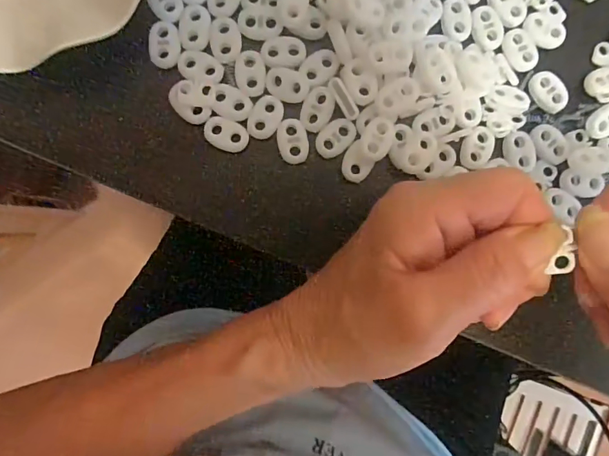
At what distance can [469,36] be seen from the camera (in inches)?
9.11

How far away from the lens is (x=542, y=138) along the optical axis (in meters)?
0.229

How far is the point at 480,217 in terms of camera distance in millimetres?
157

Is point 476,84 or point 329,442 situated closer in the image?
point 476,84

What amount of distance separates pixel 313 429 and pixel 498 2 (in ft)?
0.863

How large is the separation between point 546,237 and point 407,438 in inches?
8.48

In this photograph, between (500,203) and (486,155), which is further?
(486,155)

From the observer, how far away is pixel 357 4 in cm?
20.8

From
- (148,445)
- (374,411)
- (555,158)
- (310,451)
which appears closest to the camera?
(148,445)

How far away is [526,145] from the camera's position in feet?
0.749

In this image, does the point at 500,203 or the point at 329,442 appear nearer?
the point at 500,203

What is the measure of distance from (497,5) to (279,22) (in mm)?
114

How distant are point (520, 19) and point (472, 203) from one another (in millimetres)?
135

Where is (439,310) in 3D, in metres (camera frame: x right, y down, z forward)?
(0.044, 0.027, 0.146)

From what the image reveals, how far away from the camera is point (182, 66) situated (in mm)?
219

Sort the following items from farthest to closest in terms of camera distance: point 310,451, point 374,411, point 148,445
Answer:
point 374,411, point 310,451, point 148,445

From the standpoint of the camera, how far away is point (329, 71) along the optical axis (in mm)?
224

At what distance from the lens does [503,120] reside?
8.96 inches

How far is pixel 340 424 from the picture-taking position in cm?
28.1

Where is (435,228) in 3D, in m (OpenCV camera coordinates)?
(0.046, 0.000, 0.155)

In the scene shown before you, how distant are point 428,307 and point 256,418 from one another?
0.170 meters

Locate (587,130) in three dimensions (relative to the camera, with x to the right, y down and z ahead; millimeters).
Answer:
(149, -51, 232)

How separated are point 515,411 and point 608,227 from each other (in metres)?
0.628
